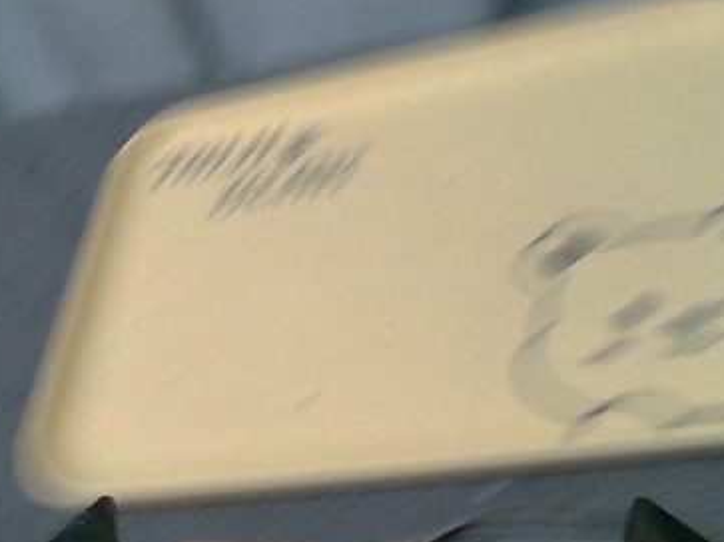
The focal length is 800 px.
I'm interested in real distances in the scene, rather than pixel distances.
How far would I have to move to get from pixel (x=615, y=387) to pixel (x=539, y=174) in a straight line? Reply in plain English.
From pixel (x=615, y=387) to pixel (x=539, y=174) it is 0.108 m.
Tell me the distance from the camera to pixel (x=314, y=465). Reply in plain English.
The distance from the camera to pixel (x=314, y=465) is 0.280 m.
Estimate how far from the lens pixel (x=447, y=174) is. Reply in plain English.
From the lens, pixel (x=447, y=174) is about 0.358 m away.
